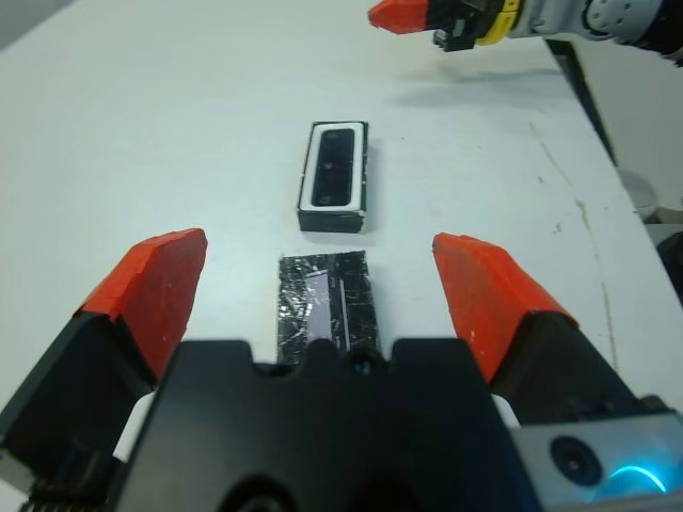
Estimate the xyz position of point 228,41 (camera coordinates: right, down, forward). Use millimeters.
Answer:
(-115, -280, 392)

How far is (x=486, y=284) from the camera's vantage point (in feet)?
0.29

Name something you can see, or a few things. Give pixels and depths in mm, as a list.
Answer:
- lid [326, 310]: 170 mm

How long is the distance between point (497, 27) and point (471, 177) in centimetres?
15.0

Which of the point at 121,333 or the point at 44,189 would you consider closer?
the point at 121,333

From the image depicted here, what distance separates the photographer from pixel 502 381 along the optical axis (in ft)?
0.27

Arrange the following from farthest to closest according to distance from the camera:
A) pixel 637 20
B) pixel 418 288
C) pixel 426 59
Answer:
pixel 426 59 > pixel 637 20 > pixel 418 288

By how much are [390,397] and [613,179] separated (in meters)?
0.30

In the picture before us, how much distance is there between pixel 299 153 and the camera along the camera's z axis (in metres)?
0.28

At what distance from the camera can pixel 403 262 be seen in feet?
0.70

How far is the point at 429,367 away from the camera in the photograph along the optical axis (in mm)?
55

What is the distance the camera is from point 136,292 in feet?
0.26

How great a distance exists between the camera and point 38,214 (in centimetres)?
25.4

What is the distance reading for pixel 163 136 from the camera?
0.30 meters

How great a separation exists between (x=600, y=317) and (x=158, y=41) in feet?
1.76

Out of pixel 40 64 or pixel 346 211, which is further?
pixel 40 64

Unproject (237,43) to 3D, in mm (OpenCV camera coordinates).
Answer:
(-103, -274, 388)

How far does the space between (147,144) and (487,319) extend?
1.045 feet
